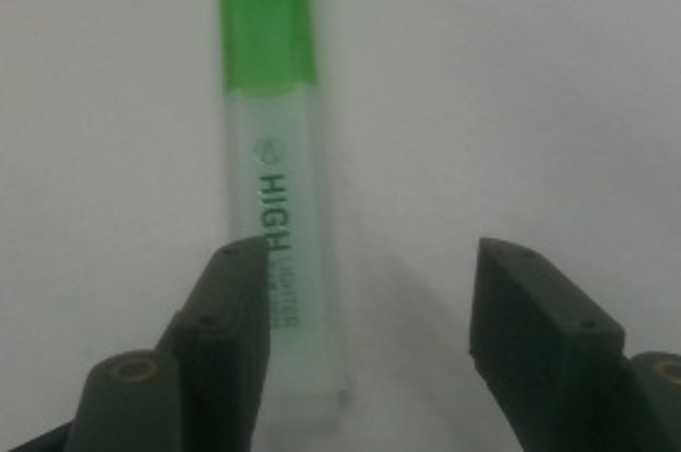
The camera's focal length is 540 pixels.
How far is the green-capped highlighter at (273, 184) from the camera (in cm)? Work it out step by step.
Physical size ≈ 2.3 cm
Endpoints: (231, 188), (319, 180)
Apparent size = √((319 − 231)² + (188 − 180)²) = 88 px
Depth = focal length × physical size / apparent size = 540 × 2.3 / 88 = 14.1 cm
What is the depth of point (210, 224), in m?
0.144
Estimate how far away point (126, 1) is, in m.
0.155
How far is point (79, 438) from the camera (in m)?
0.056
